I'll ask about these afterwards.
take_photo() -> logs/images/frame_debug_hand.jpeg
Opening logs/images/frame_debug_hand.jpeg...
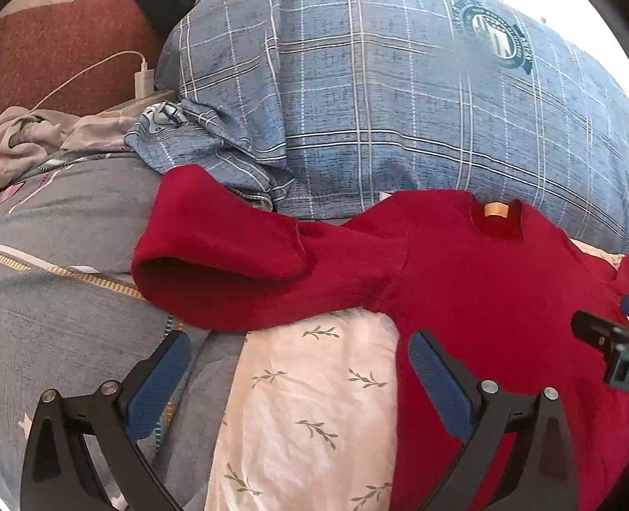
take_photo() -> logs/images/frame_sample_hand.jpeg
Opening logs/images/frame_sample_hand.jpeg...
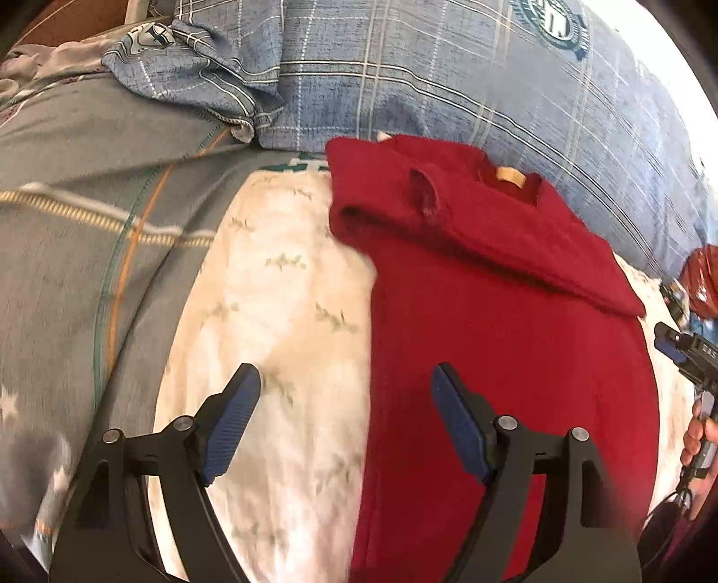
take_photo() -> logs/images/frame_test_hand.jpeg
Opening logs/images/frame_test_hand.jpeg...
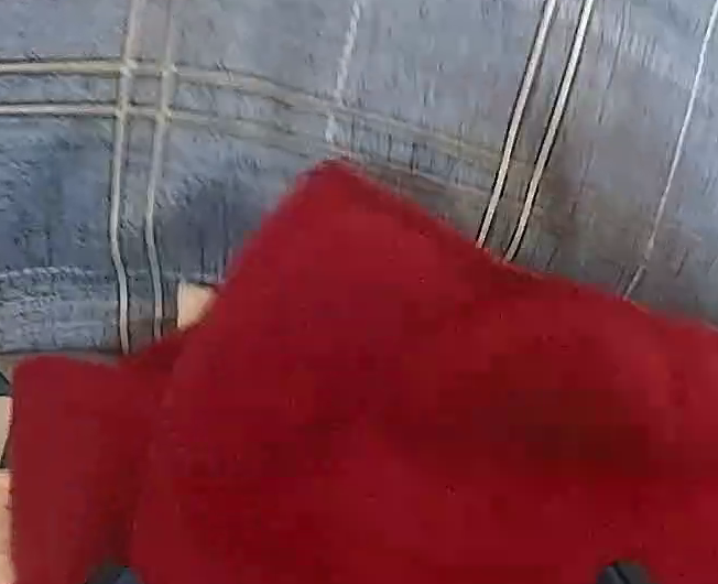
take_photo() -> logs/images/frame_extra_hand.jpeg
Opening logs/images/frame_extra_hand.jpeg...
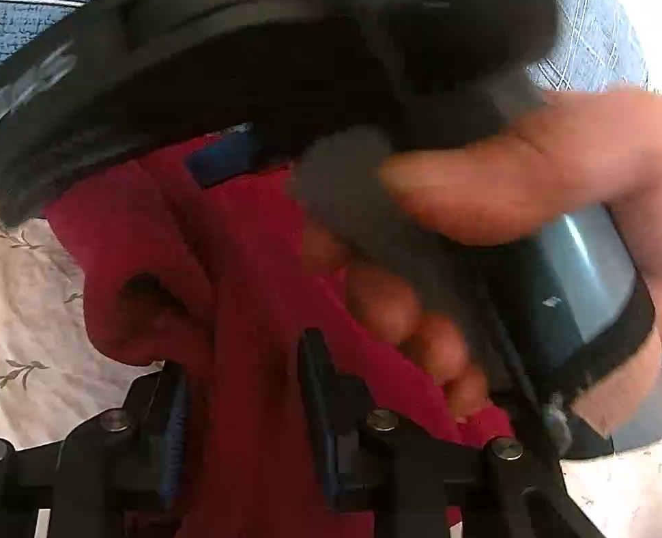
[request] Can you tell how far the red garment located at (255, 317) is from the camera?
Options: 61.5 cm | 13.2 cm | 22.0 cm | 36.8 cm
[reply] 13.2 cm
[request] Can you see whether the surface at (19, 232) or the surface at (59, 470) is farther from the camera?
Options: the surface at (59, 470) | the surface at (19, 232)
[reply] the surface at (19, 232)
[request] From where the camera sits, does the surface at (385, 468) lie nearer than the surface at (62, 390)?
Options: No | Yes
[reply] Yes
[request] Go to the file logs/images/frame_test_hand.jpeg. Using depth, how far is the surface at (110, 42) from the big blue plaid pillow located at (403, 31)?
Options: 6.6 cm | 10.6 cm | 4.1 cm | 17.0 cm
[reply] 10.6 cm
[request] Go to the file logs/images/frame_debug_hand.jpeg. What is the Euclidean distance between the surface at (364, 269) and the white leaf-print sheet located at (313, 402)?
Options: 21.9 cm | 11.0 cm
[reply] 11.0 cm
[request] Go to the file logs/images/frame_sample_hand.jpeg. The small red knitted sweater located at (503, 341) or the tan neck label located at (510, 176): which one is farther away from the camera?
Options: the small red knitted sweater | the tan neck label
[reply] the tan neck label
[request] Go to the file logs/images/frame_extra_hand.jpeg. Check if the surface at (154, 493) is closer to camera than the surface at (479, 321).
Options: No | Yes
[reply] Yes
